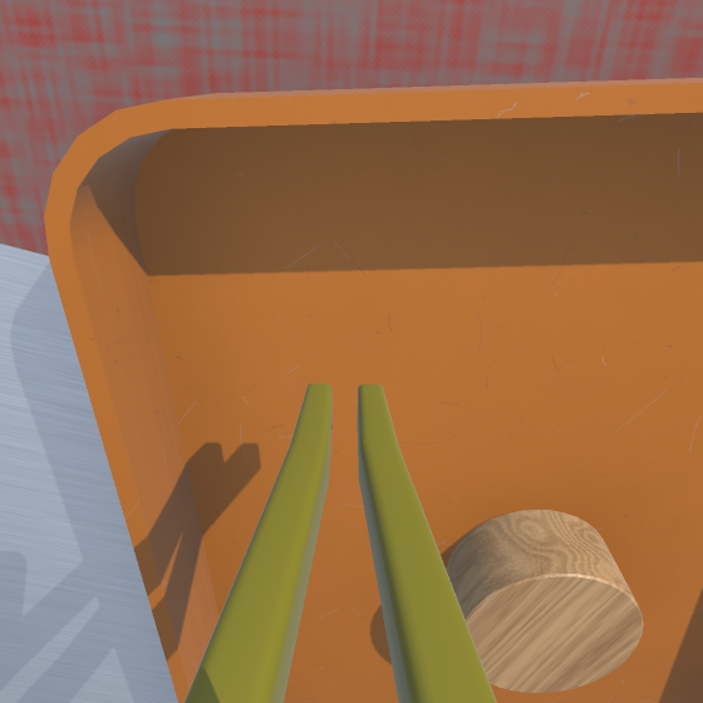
Say how far the tool tip is from the point at (x=74, y=601).
=> My estimate: 165mm.
In its own camera frame, must the tool tip rise or drop to point straight at the tray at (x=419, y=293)?
=> Up from the camera's view.
what's the in-plane offset to the cylinder from the tool tip's line
=> 61mm to the right and 77mm down, roughly.
how much to move the arm left or right and up or down so it lines up with the point at (x=257, y=0)
=> Approximately 20mm to the left and 82mm up.
